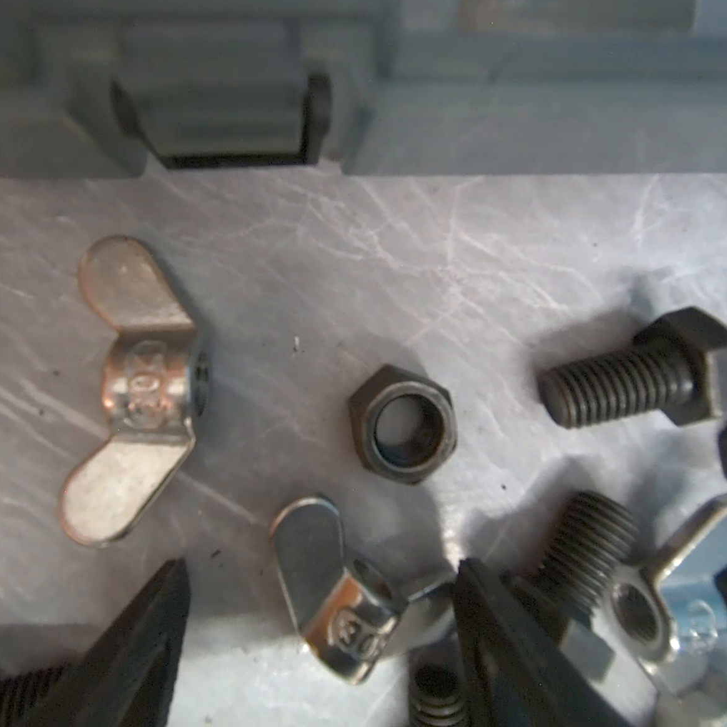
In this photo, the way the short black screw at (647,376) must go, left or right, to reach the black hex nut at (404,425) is left.
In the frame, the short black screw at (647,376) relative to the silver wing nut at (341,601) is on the right.
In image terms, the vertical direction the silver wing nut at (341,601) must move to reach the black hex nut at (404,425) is up.
